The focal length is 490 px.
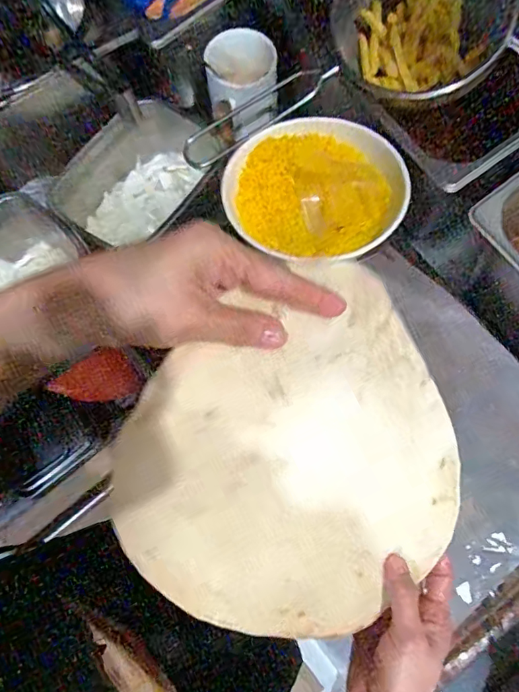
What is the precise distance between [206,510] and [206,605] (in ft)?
0.258

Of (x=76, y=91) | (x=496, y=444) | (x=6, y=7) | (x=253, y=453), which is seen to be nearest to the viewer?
(x=253, y=453)

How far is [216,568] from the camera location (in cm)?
32.2

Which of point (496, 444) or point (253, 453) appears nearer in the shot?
point (253, 453)

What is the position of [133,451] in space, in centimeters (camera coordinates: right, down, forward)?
(-7.0, 6.0, 27.1)

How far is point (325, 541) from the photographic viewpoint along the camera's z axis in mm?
340

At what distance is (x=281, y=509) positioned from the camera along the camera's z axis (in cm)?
32.6

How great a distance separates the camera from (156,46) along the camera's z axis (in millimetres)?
576

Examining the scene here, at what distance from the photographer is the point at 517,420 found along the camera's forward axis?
1.639 feet

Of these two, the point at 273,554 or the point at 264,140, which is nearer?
the point at 273,554

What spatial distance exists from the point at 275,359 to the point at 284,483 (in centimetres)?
9.4

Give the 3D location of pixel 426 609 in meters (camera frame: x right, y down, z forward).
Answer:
(0.126, 0.199, 0.340)

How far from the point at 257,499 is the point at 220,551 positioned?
4.5 cm

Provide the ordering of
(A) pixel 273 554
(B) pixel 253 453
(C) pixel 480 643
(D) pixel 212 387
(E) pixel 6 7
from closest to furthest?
(D) pixel 212 387, (B) pixel 253 453, (A) pixel 273 554, (C) pixel 480 643, (E) pixel 6 7

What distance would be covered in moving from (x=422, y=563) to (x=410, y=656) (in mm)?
68

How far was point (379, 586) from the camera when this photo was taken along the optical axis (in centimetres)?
34.4

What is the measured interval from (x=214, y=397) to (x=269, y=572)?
153 millimetres

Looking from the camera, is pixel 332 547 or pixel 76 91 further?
pixel 76 91

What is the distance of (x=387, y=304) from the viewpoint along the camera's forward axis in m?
0.354

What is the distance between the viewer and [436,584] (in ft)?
1.151

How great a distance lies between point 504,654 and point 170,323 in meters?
0.483

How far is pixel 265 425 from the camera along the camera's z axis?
0.294 meters

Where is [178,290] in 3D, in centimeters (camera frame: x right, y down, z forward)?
(-3.9, -2.5, 24.9)
